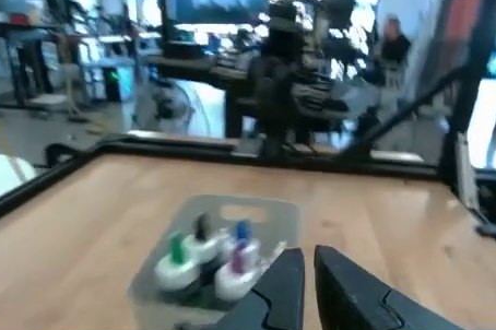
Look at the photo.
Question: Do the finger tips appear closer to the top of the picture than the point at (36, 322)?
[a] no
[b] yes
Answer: [b] yes

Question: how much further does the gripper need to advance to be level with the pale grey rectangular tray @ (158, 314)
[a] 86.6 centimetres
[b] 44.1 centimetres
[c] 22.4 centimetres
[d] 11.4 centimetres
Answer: [d] 11.4 centimetres

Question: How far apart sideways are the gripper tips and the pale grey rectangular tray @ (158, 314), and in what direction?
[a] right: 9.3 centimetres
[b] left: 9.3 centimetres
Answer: [b] left: 9.3 centimetres

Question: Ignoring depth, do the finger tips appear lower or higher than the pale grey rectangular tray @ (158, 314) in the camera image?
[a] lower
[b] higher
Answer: [b] higher

